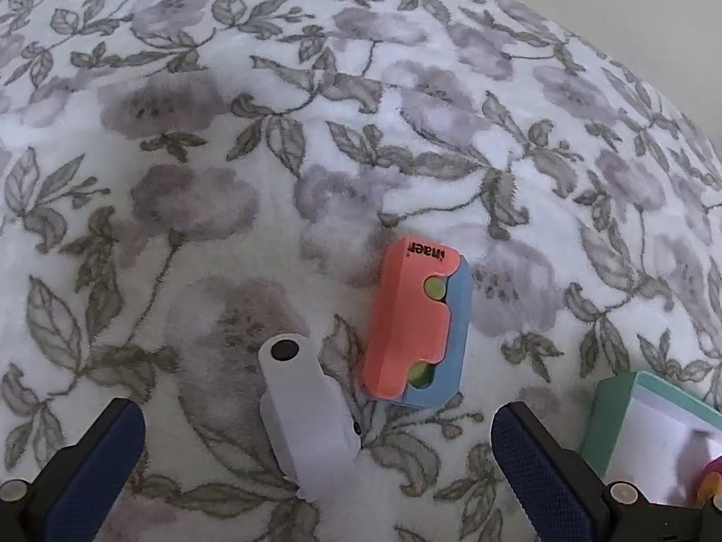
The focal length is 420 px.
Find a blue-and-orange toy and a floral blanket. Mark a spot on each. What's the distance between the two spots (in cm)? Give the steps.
Blue-and-orange toy: at (418, 333), depth ≈ 16.3 cm
Floral blanket: at (142, 148), depth ≈ 20.7 cm
Difference across the image ≈ 16.4 cm
Depth difference = 20.7 − 16.3 = 4.4 cm
Distance = √(difference across the image² + depth difference²) = √(16.4² + 4.4²) = 17.0 cm
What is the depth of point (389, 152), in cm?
21.2
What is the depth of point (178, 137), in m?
0.208
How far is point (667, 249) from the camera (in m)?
0.209
